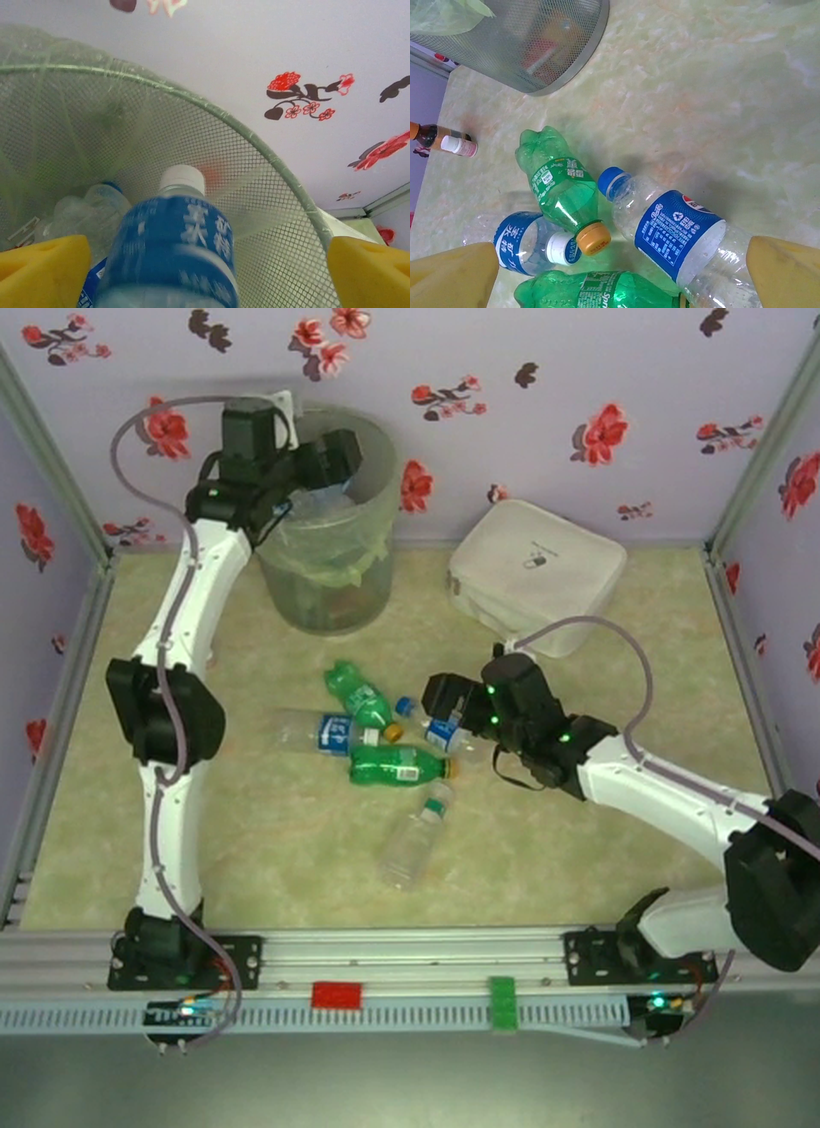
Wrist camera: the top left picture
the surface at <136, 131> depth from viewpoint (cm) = 22.4
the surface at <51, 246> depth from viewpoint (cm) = 7.9
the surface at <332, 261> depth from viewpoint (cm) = 9.2
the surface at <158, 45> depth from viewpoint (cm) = 19.0
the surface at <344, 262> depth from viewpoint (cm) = 8.4
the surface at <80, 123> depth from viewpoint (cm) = 20.1
